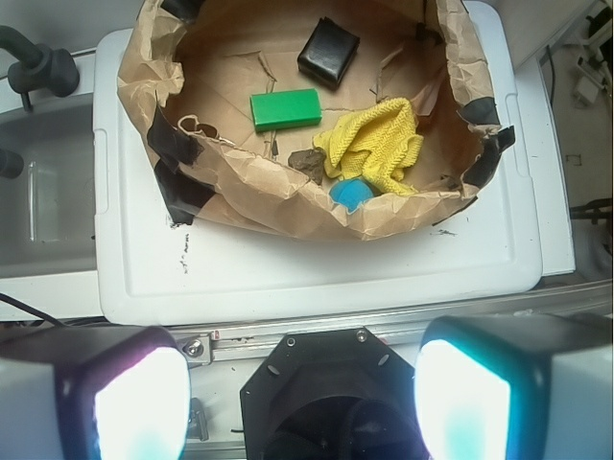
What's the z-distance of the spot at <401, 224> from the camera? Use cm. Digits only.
18.5
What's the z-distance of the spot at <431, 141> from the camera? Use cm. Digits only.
28.7
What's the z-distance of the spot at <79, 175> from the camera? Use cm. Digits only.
29.7
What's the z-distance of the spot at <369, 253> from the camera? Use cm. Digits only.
28.2
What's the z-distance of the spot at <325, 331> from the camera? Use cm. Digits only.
27.8
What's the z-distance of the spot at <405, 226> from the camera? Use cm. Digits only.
18.6
